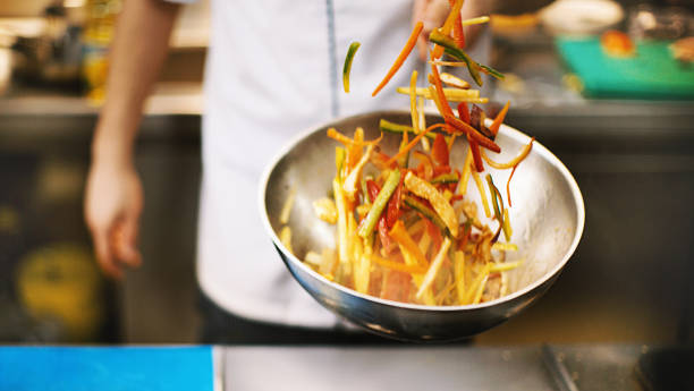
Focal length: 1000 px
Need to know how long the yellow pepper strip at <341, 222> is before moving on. ~0.083 m
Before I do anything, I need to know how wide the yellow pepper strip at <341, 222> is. ~0.008 m
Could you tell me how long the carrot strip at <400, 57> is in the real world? ~0.080 m
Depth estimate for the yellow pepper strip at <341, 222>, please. ~1.001 m
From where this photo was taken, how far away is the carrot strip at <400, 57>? ~0.933 m
